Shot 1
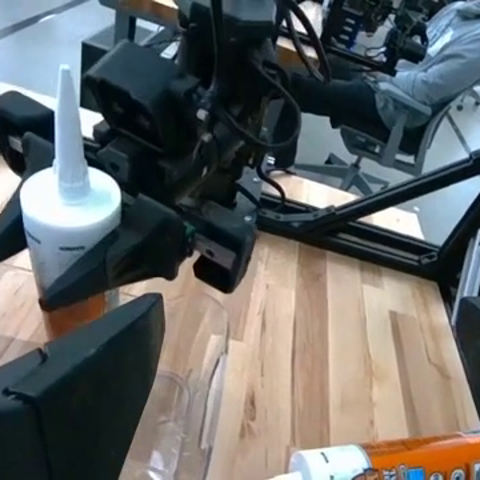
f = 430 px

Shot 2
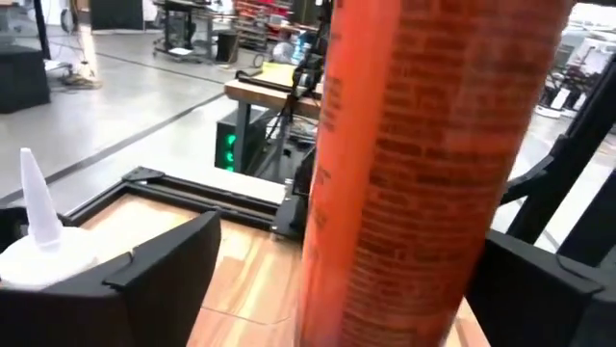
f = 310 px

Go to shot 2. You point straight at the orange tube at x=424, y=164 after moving 1 centimeter right and 4 centimeters up.
